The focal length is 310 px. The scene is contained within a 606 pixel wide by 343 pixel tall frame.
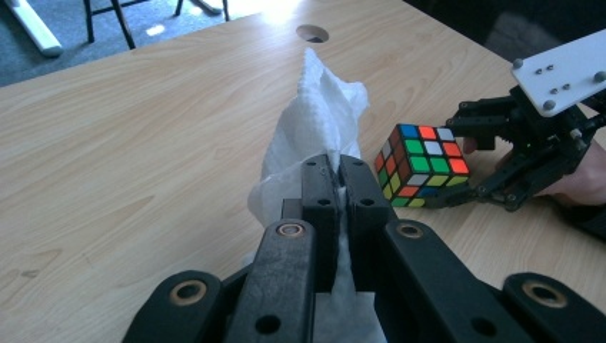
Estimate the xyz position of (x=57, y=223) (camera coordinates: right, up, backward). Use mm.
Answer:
(-187, -39, -234)

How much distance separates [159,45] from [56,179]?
0.690 feet

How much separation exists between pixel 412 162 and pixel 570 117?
0.116 m

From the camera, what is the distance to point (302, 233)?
7.0cm

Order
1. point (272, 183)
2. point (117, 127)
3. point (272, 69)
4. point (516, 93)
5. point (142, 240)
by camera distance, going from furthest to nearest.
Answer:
1. point (272, 69)
2. point (117, 127)
3. point (516, 93)
4. point (142, 240)
5. point (272, 183)

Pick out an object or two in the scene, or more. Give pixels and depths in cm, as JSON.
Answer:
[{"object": "white wet wipe", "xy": [322, 122], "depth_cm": 11.0}]

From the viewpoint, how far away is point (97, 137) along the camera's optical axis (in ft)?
0.940

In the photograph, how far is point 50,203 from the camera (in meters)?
0.242

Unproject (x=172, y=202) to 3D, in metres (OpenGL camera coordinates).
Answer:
(-0.111, -0.026, -0.261)

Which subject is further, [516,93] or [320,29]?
[320,29]

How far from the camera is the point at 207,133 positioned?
1.025ft

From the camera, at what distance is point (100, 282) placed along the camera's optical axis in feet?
0.708

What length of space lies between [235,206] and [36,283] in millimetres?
143

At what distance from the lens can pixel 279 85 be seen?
376 millimetres

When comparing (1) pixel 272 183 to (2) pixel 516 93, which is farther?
(2) pixel 516 93

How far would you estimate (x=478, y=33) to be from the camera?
1.233 m

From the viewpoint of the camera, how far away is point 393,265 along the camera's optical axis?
6.5cm

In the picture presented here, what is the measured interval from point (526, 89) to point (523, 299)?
0.228 meters
